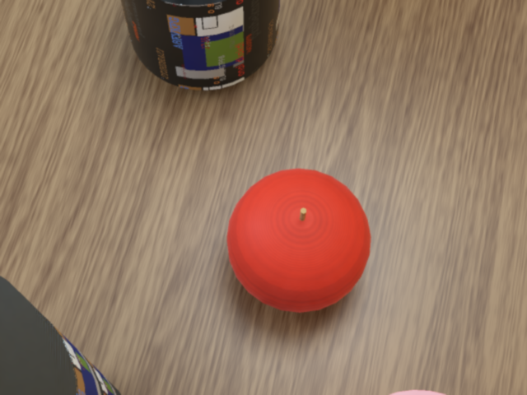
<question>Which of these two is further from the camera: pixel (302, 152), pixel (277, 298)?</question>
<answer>pixel (302, 152)</answer>
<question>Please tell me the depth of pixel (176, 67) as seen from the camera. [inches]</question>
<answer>17.6</answer>
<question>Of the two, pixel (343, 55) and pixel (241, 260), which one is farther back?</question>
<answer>pixel (343, 55)</answer>
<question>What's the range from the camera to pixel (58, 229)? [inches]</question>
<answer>17.5</answer>
